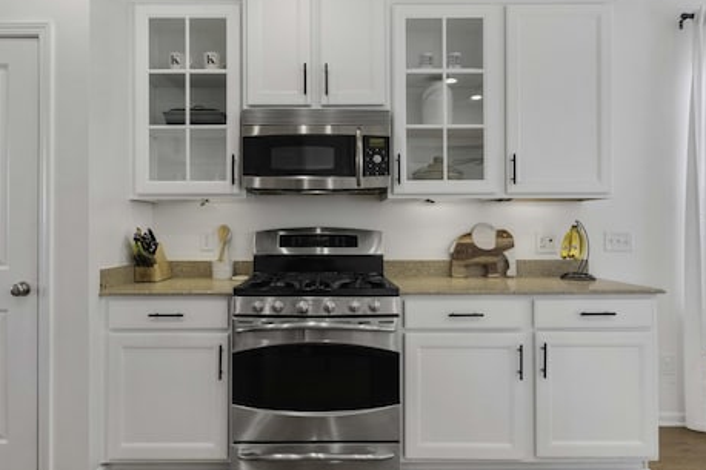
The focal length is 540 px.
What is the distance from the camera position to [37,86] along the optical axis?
230 centimetres

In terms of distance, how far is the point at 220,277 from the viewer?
9.96ft

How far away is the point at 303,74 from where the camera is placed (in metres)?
2.71

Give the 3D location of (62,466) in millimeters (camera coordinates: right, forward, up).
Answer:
(-1280, 2357, -1015)

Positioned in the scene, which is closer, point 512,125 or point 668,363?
point 512,125

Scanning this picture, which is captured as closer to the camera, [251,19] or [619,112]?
[251,19]

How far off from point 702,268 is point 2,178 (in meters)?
3.68

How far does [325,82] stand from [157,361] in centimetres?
159

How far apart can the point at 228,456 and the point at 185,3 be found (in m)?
2.26

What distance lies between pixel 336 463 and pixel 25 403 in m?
1.40

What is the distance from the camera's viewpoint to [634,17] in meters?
3.26

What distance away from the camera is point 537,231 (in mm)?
3228

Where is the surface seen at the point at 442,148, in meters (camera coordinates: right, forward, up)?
(0.47, 2.85, 0.47)

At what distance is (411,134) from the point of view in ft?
9.31

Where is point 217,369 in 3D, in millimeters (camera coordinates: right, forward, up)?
(-630, 2493, -621)

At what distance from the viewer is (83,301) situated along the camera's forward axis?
2.34 metres

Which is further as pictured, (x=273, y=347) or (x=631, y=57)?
(x=631, y=57)

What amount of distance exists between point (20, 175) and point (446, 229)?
223 cm

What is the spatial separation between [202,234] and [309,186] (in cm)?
82

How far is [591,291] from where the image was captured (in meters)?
2.59

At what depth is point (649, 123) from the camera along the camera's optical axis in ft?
10.8
